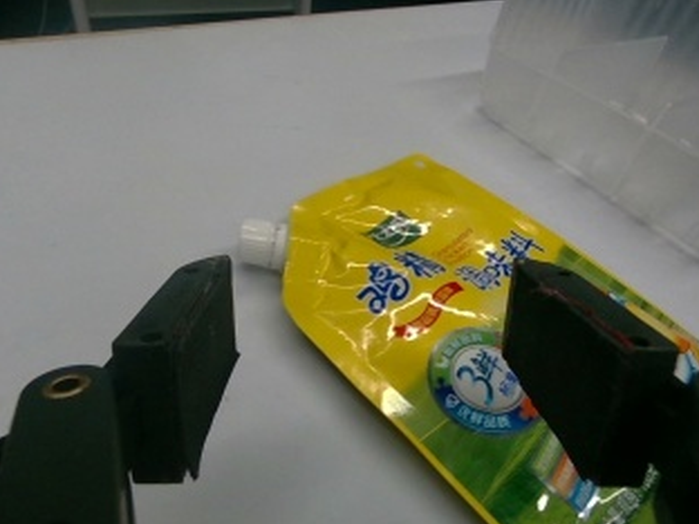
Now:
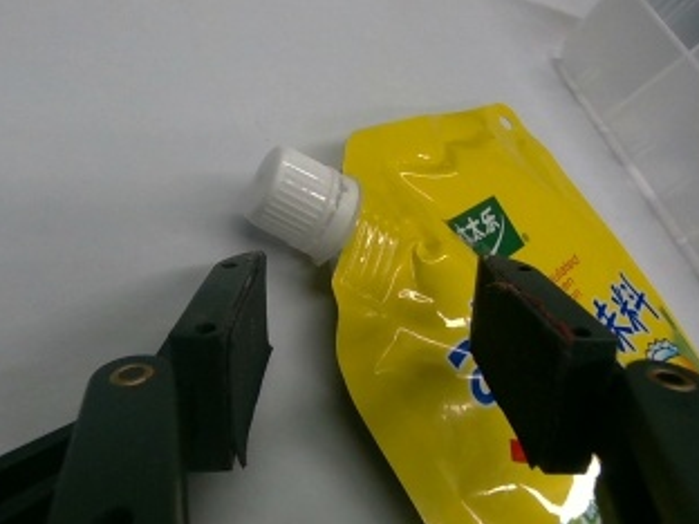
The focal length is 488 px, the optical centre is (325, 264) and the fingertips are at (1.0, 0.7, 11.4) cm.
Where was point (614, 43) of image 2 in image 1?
[505, 83]
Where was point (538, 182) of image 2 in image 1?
[436, 194]
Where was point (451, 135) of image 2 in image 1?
[372, 183]
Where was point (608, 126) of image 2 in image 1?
[529, 138]
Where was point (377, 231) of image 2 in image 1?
[302, 248]
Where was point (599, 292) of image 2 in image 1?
[490, 245]
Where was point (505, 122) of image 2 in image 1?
[419, 163]
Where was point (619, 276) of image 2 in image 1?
[510, 233]
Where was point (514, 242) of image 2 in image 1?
[417, 233]
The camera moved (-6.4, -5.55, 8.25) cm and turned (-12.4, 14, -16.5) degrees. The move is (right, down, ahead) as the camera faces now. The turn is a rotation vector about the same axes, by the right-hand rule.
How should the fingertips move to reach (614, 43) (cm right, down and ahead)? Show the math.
In image 1: (505, 83)
Lens distortion: small
With the camera's turn undone = (505, 83) rotated by (12.4, -14, 16.5) degrees = (449, 16)
Disparity in x = 449 − 614 = -165 px
Pixels from centre = 449 − 325 = 124 px
Depth = (focal length × move right − pixels from centre × move ahead) ÷ disparity = (488 × (-6.4) − 124 × 8.25) ÷ (-165) = (-3123.2 − 1023) ÷ (-165) = -4146.2 ÷ (-165) = 25.1 cm
Right of the camera ≈ 15.1 cm
Down from the camera ≈ -11.5 cm
Offset = (right, down, depth) − fingertips = (15.1, -11.5, 25.1) − (1.0, 0.7, 11.4) = (14.1, -12.2, 13.7) cm
Between the fingers? no
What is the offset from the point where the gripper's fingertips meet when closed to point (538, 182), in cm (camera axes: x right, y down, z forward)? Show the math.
In image 1: (436, 194)
Lens distortion: small
With the camera's turn undone = (436, 194) rotated by (12.4, -14, 16.5) degrees = (349, 105)
Disparity in x = 349 − 538 = -189 px
Pixels from centre = 349 − 325 = 24 px
Depth = (focal length × move right − pixels from centre × move ahead) ÷ disparity = (488 × (-6.4) − 24 × 8.25) ÷ (-189) = (-3123.2 − 198) ÷ (-189) = -3321.2 ÷ (-189) = 17.6 cm
Right of the camera = (x − centre x) × depth ÷ focal length = (538 − 325) × 17.6 ÷ 488 = 7.7 cm
Down from the camera = (y − centre y) × depth ÷ focal length = (182 − 264) × 17.6 ÷ 488 = -3.0 cm
Offset = (right, down, depth) − fingertips = (7.7, -3.0, 17.6) − (1.0, 0.7, 11.4) = (6.7, -3.7, 6.2) cm
Between the fingers? no
